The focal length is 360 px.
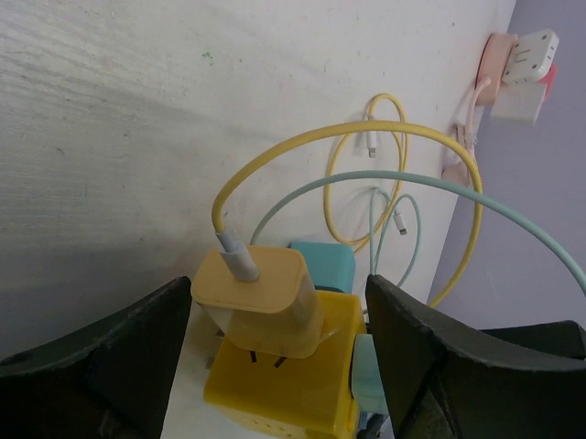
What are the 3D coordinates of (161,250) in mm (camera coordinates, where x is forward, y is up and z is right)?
(149, -12, -58)

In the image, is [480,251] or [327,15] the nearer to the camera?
[327,15]

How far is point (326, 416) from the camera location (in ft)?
0.441

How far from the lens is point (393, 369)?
0.112 metres

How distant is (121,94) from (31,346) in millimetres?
89

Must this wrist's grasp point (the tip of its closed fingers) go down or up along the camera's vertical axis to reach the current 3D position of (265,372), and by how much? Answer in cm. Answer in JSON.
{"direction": "down", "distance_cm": 3.9}

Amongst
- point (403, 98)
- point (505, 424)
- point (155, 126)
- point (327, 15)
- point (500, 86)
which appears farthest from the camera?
point (500, 86)

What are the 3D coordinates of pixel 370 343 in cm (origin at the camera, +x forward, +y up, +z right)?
(15.5, -5.3, 3.1)

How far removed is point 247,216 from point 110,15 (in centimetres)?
10.4

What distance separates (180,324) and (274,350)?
0.039 meters

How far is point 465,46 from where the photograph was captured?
0.420m

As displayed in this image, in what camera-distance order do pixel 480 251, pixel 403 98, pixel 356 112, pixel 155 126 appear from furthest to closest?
pixel 480 251 > pixel 403 98 > pixel 356 112 > pixel 155 126

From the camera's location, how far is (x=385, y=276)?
1.345 ft

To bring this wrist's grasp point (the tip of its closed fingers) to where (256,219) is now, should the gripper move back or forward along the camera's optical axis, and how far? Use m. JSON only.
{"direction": "forward", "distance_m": 0.046}

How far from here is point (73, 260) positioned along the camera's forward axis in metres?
0.121

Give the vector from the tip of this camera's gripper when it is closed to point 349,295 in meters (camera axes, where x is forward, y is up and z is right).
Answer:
(0.014, -0.009, 0.031)

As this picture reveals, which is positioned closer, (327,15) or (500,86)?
(327,15)

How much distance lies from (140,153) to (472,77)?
0.489 m

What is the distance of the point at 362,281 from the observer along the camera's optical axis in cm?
35.0

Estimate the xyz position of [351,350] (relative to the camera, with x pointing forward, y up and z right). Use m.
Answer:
(0.149, -0.054, 0.022)

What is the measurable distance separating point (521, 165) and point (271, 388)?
0.652 metres

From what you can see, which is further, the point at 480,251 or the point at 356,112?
the point at 480,251

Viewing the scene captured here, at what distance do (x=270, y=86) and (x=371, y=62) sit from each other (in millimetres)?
107

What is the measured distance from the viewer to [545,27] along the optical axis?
1.983ft

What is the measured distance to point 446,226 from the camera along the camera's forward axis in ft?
2.077

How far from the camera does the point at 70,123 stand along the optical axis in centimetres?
10.9

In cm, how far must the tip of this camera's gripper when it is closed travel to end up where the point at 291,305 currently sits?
3.2
